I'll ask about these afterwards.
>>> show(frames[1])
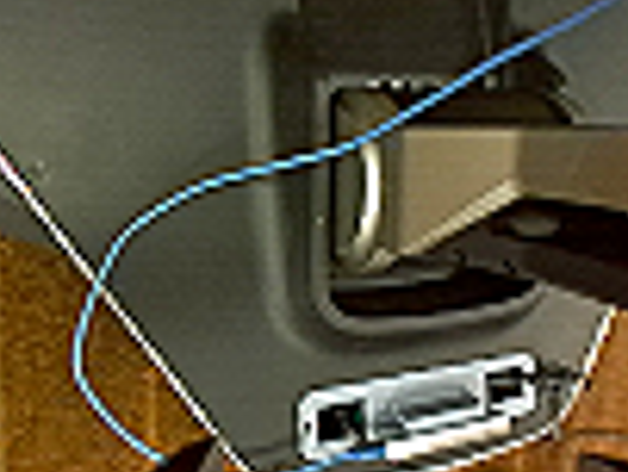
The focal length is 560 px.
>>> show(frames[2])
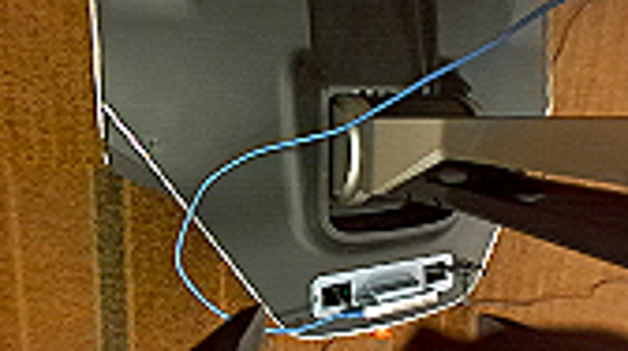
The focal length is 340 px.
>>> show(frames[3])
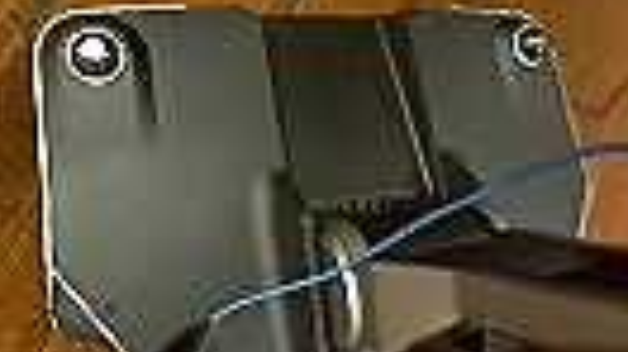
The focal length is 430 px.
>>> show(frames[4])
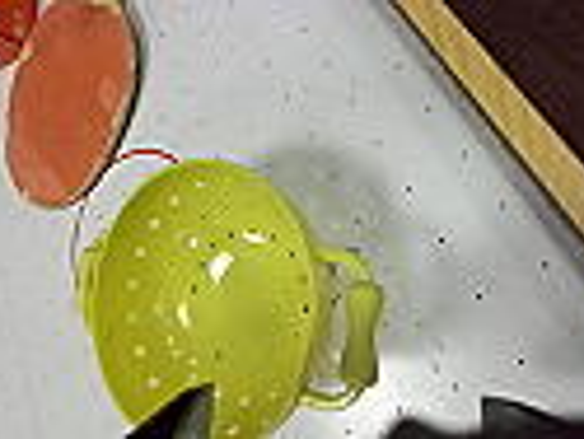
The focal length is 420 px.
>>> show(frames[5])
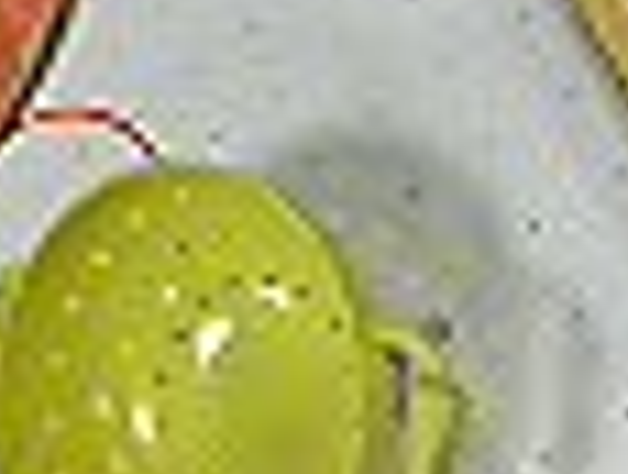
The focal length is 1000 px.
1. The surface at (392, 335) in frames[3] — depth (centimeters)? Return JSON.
{"result_cm": 33.1}
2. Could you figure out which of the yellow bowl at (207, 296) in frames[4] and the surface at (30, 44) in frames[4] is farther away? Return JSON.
{"result": "surface at (30, 44) in frames[4]"}
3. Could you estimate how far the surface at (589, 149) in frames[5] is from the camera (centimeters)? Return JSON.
{"result_cm": 24.8}
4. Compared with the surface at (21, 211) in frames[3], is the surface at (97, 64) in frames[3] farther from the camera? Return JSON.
{"result": false}
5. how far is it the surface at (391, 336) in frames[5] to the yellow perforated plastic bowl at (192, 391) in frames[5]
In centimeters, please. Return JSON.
{"result_cm": 9.7}
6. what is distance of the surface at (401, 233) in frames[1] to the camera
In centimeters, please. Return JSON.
{"result_cm": 31.6}
